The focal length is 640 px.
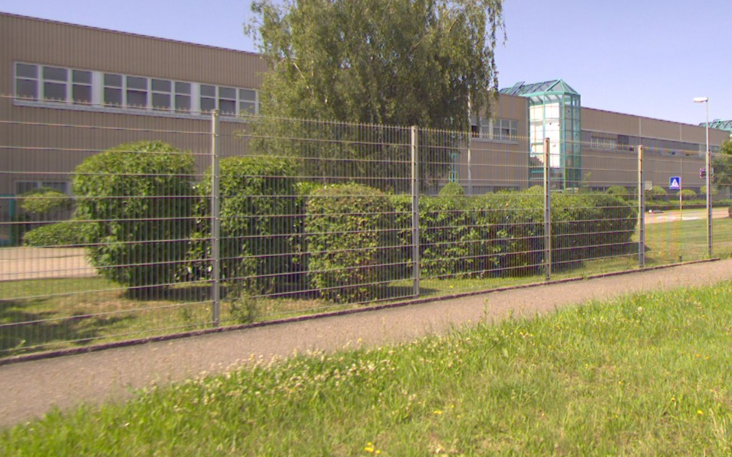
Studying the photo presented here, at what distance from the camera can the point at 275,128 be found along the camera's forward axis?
19.6 meters

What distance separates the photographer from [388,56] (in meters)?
21.9

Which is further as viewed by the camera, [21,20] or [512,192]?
[21,20]

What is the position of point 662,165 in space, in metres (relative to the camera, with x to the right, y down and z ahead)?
(5.39, -1.08, 11.08)

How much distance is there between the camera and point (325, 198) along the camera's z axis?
9.39 metres

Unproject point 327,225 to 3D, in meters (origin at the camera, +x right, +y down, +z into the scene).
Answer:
(-0.51, -0.04, 9.09)

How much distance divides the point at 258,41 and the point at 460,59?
616cm

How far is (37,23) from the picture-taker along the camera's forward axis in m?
32.4

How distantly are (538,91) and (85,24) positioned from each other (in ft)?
116

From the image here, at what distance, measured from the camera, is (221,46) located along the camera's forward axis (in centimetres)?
3795

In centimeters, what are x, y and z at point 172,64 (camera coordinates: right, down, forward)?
(-1040, -864, 3632)

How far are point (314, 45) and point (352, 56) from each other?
1578mm

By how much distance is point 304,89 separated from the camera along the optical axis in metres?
19.9

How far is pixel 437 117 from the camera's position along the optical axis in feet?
65.0

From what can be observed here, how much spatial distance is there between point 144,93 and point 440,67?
69.6 feet

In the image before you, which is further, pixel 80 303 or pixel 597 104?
pixel 597 104

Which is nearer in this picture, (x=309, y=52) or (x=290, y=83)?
(x=309, y=52)

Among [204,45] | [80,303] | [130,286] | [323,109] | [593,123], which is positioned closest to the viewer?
[80,303]

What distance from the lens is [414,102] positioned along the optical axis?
18.9 meters

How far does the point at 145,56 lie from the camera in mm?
35422

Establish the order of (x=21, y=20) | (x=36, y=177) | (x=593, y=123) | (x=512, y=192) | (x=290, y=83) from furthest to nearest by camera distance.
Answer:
1. (x=593, y=123)
2. (x=21, y=20)
3. (x=290, y=83)
4. (x=512, y=192)
5. (x=36, y=177)

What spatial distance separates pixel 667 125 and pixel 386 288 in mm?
71170

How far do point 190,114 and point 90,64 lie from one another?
17.7 feet
